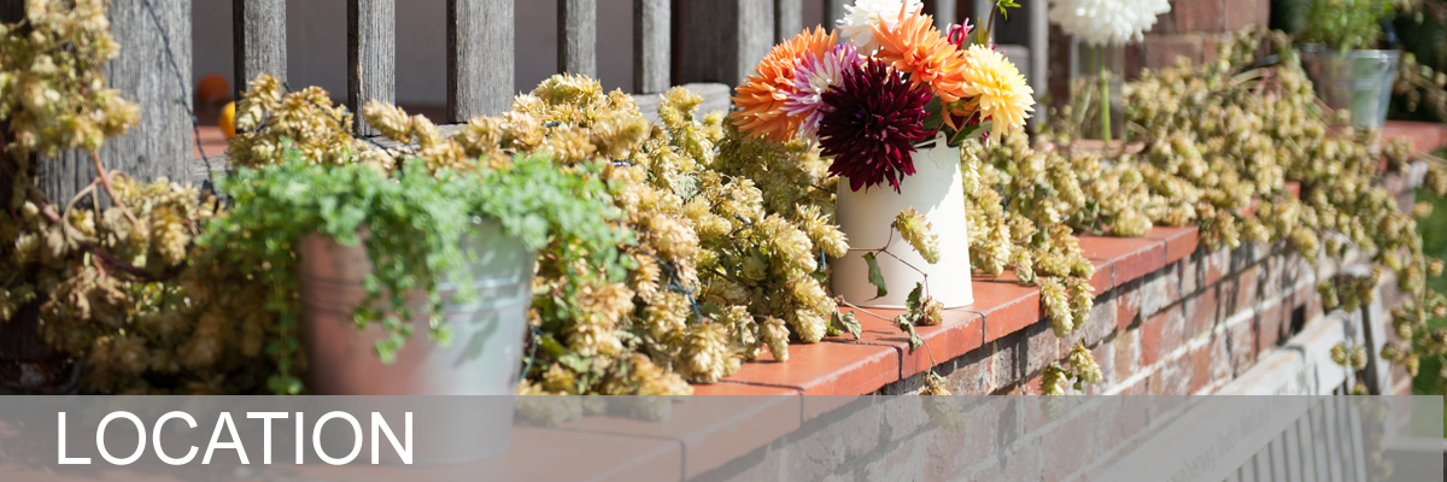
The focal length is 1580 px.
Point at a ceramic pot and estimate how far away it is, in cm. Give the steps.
Pixel: (877, 231)
Edges: (863, 306), (958, 148)
Apparent size = √((958 - 863)² + (306 - 148)²) = 184 px
Actual size ≈ 20.0 cm
Depth = focal length × actual size / apparent size = 1580 × 20.0 / 184 = 171.7 cm
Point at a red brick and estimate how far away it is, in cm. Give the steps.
Pixel: (825, 369)
Edges: (725, 378), (898, 366)
Apparent size = √((898 - 725)² + (378 - 366)²) = 173 px
Actual size ≈ 16.6 cm
Depth = focal length × actual size / apparent size = 1580 × 16.6 / 173 = 151.6 cm
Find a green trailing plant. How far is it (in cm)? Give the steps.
Pixel: (408, 228)
Edges: (200, 239), (616, 216)
Apparent size = √((616 - 200)² + (239 - 216)²) = 417 px
Actual size ≈ 30.8 cm
Depth = focal length × actual size / apparent size = 1580 × 30.8 / 417 = 116.7 cm
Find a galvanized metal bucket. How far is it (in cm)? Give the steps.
Pixel: (421, 354)
Edges: (305, 325), (526, 317)
Apparent size = √((526 - 305)² + (325 - 317)²) = 221 px
Actual size ≈ 16.7 cm
Depth = focal length × actual size / apparent size = 1580 × 16.7 / 221 = 119.4 cm
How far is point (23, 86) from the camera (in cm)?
125.6
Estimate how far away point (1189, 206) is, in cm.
240.6
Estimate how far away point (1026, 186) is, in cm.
210.4
